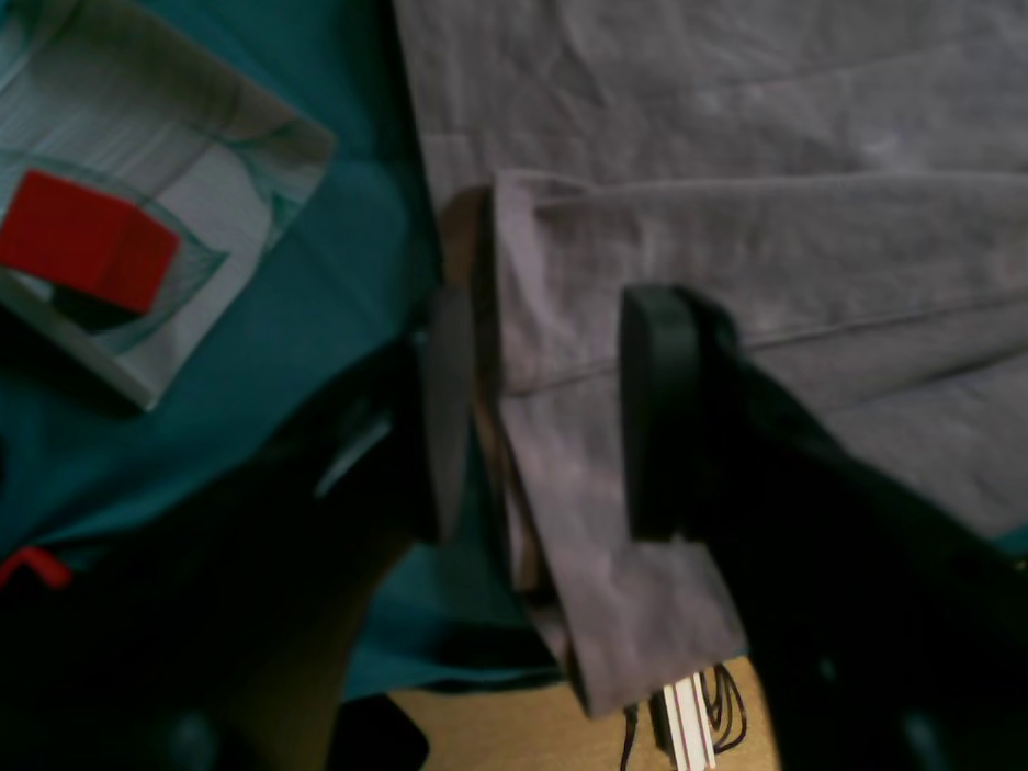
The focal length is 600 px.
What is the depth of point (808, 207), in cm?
22.4
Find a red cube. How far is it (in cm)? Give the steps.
Pixel: (83, 239)
Endpoints: (68, 290), (104, 193)
Apparent span = sqrt((104 - 68)^2 + (290 - 193)^2) = 103 px
True span: about 3.0 cm
Distance from the camera = focal length * true span / apparent span = 600 * 3.0 / 103 = 17.5 cm
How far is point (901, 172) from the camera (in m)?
0.23
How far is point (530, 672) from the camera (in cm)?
20.0
